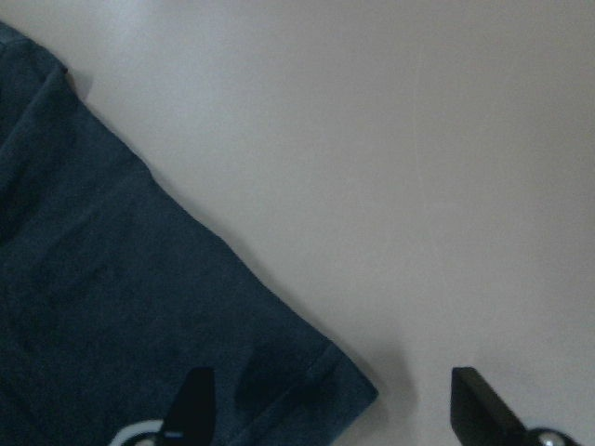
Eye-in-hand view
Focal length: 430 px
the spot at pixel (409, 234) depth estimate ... 20.5 cm
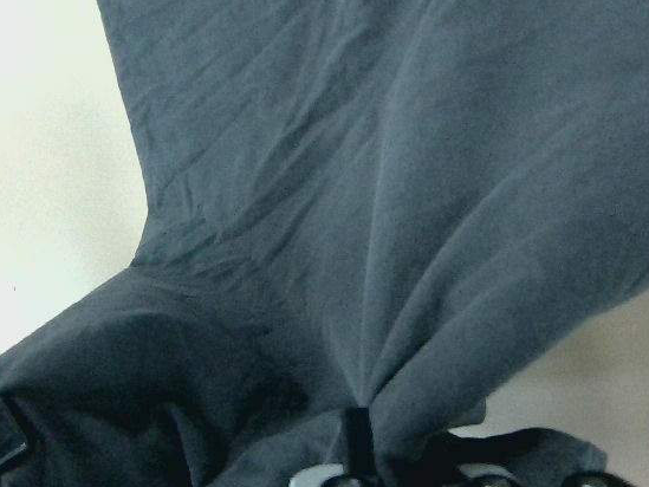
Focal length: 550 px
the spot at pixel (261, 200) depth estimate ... 25.9 cm
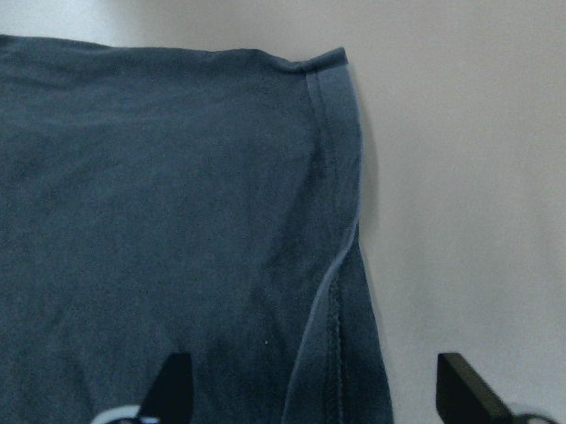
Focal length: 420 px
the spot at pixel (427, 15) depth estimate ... 29.7 cm
